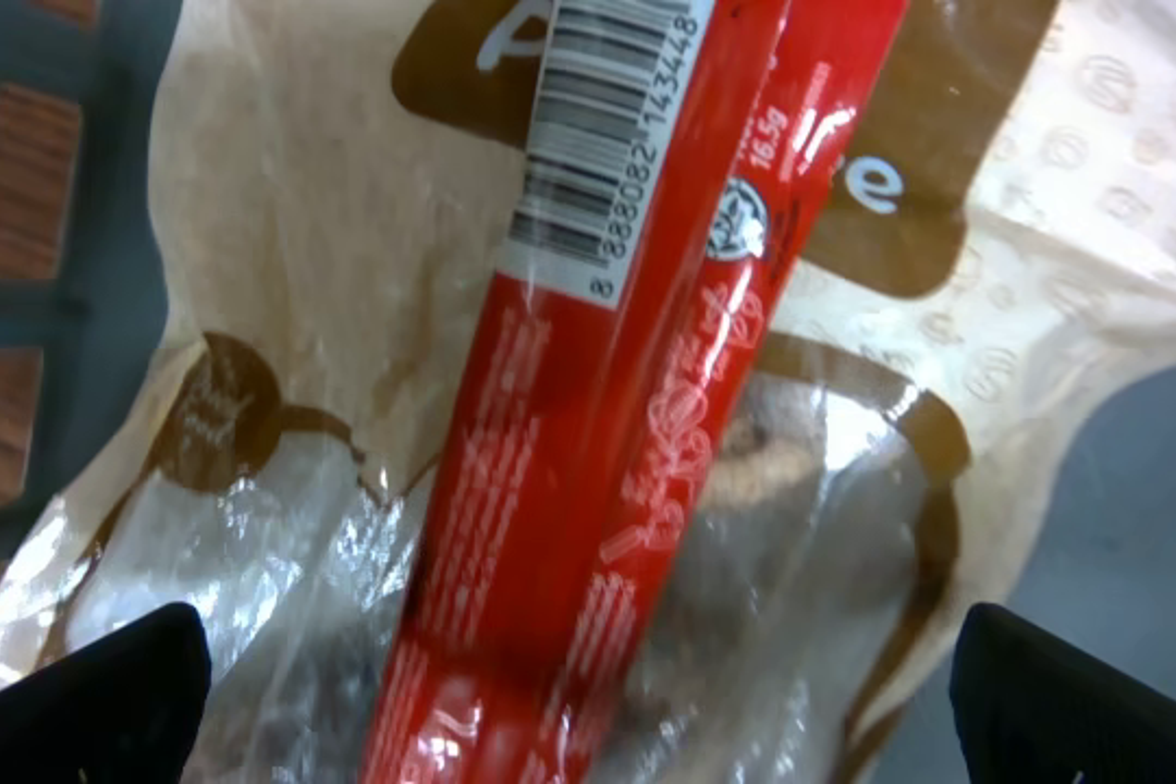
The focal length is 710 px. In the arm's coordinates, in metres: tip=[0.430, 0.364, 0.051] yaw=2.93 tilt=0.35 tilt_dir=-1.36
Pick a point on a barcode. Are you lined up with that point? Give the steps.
Barcode: at (626, 42)
Going straight down, the gripper lands at: (561, 644)
Gap right in the picture ≈ 0.008 m
Gap up in the picture ≈ 0.073 m
Picture right, in the arm's axes = (cos(yaw), sin(yaw)) = (cos(2.93), sin(2.93)) = (-0.978, 0.210)
Picture up, in the arm's axes = (-sin(yaw), cos(yaw)) = (-0.210, -0.978)
Move = gap right × picture right + gap up × picture up = 0.008 × (-0.978, 0.210) + 0.073 × (-0.210, -0.978) = (-0.023, -0.070) m
Goal = tip + move = (0.430, 0.364) + (-0.023, -0.070) = (0.407, 0.294) m
Length of the move = √((-0.023)² + (-0.070)²) = 0.074 m
Lined up (within 0.02 m)? 0.074 ≥ 0.02, so no
